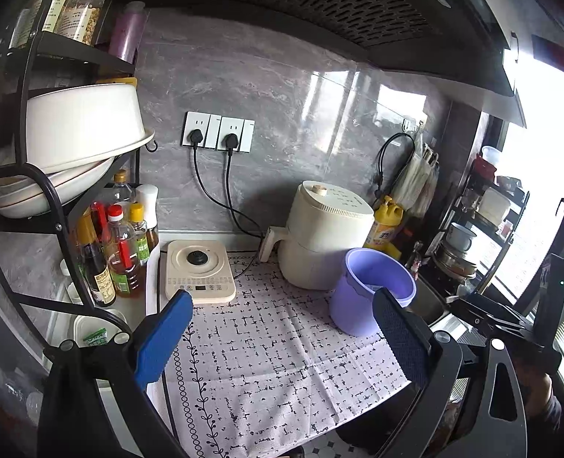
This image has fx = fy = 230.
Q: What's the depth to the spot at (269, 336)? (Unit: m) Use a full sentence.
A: From the viewpoint of this photo, the spot at (269, 336) is 0.466 metres away.
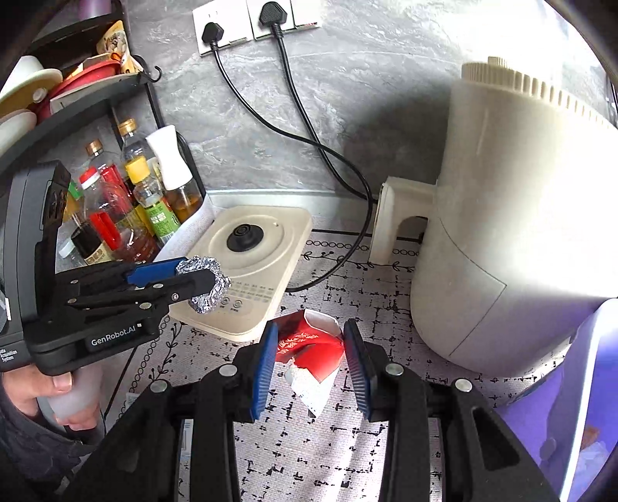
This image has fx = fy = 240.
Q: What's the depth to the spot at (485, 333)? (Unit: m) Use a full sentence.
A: From the viewpoint of this photo, the spot at (485, 333) is 0.143 metres away.
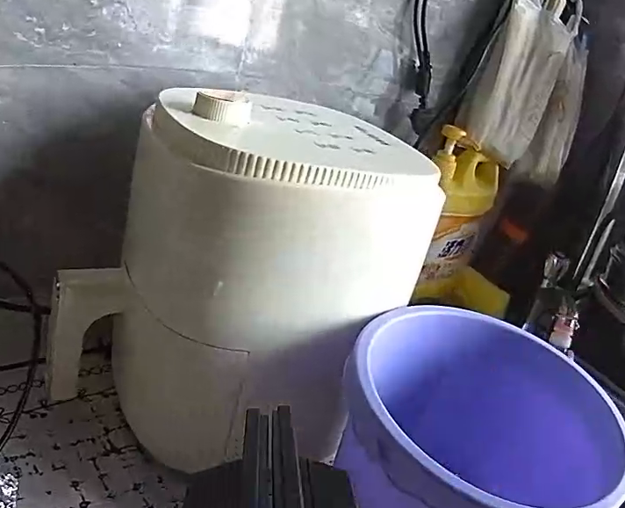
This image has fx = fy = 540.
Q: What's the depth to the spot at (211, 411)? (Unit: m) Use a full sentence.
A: From the viewpoint of this photo, the spot at (211, 411) is 0.349 metres away.
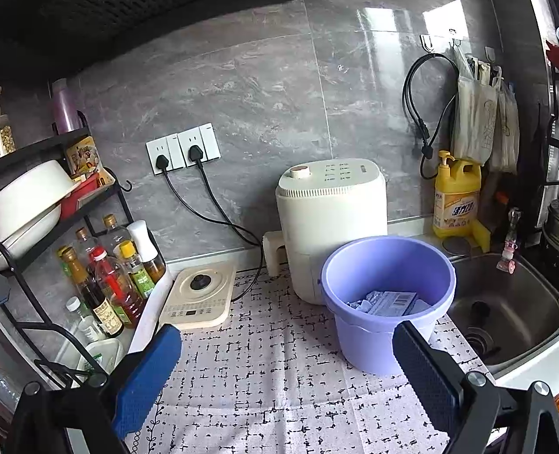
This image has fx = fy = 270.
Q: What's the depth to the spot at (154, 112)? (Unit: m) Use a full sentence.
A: From the viewpoint of this photo, the spot at (154, 112) is 0.558 metres away.
